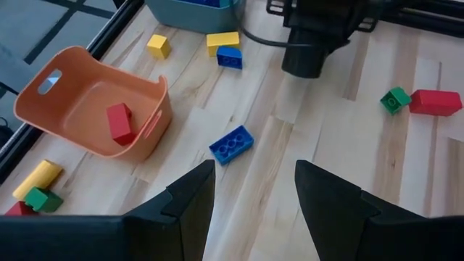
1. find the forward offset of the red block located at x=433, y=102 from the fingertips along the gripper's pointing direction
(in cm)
26.9 centimetres
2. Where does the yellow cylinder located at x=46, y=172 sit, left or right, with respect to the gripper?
left
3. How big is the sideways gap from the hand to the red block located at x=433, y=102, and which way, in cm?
right by 30.7 centimetres
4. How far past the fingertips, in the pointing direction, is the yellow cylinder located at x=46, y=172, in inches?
8.4 inches
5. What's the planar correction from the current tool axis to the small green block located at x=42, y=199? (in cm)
left by 28.4 centimetres, then down by 14.7 centimetres
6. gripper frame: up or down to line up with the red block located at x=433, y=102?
down
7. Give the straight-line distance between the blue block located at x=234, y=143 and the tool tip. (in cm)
25.9 centimetres
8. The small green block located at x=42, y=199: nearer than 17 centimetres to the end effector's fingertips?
no
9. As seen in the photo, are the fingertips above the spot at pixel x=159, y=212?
yes
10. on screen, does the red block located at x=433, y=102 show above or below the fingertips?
above
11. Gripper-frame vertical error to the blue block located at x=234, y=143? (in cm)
down by 8.7 centimetres
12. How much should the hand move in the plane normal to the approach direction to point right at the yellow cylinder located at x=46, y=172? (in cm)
left by 29.7 centimetres, then down by 12.2 centimetres
